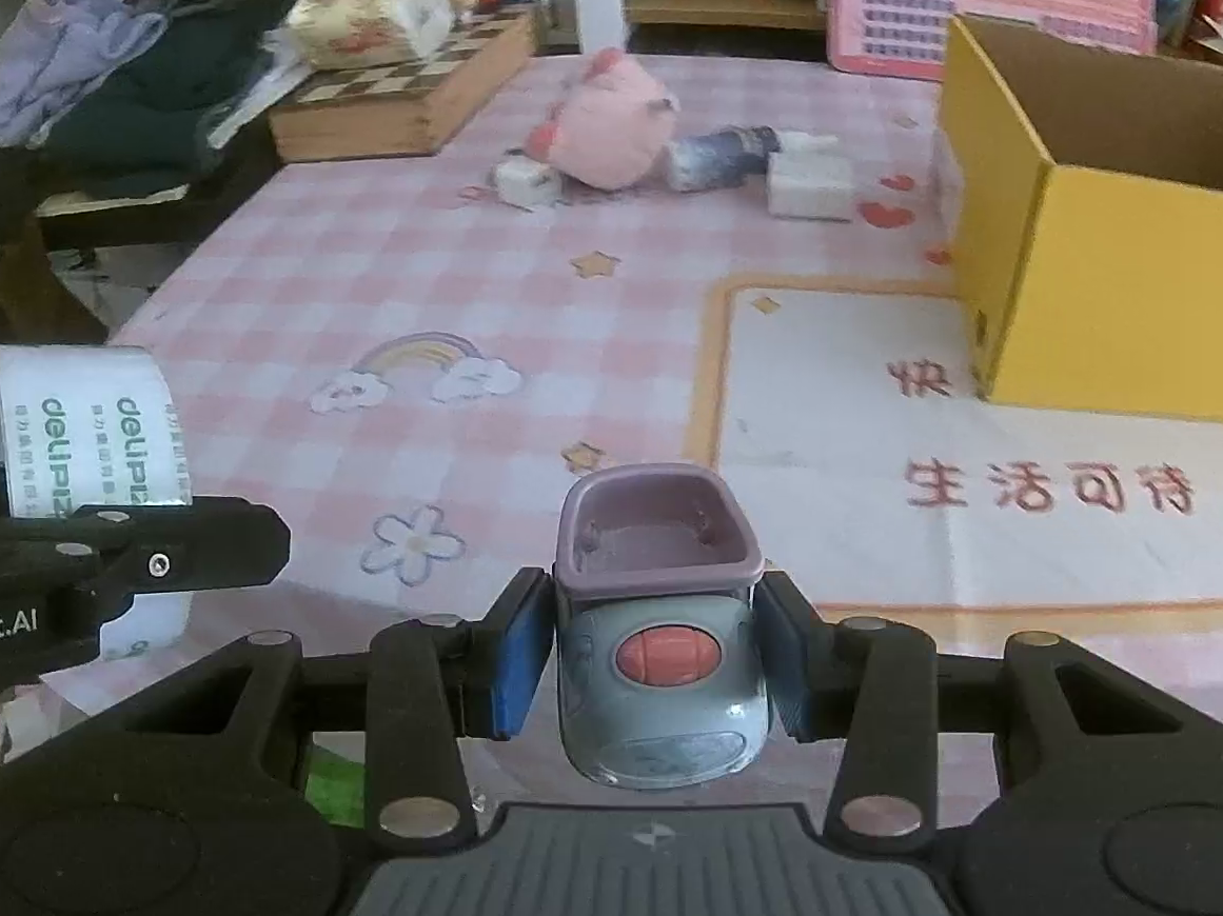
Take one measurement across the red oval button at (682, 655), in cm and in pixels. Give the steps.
True size ≈ 1.6 cm
Opposite edges: (616, 655), (721, 655)
Size in the image = 721 - 616 = 105 px
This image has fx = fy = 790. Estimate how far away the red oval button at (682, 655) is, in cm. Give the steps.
Depth = focal length * true size / size in the image = 790 * 1.6 / 105 = 12.0 cm
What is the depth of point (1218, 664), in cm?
22.1
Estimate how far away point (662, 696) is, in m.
0.118
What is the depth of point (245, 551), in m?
0.156
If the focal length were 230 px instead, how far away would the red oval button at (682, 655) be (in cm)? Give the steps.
Depth = focal length * true size / size in the image = 230 * 1.6 / 105 = 3.5 cm
